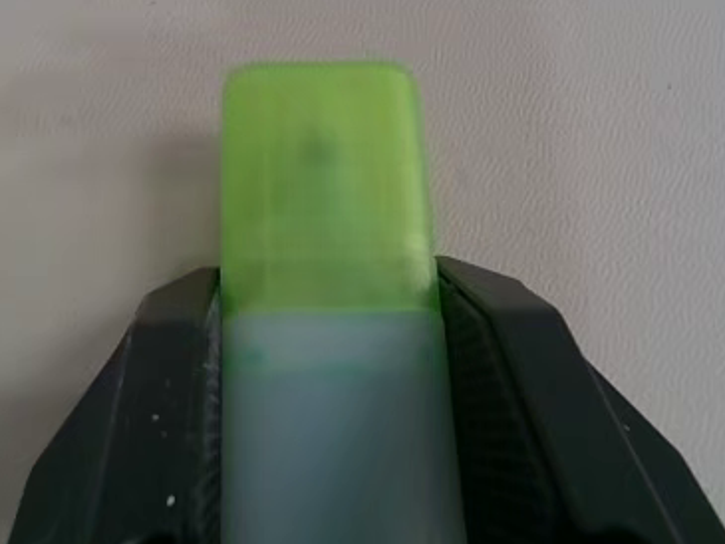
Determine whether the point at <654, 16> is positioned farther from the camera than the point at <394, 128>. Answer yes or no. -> Yes.
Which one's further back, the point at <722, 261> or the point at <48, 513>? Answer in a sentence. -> The point at <722, 261> is more distant.
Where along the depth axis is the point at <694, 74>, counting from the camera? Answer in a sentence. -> That's 12.6 cm.
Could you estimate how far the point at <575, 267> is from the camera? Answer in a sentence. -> It's about 11.2 cm away.
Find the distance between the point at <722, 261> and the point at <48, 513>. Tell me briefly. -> Best guess: 9.5 cm.
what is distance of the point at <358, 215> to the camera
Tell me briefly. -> Roughly 8.9 cm.
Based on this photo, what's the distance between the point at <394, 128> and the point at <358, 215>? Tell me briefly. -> Around 1.2 cm.
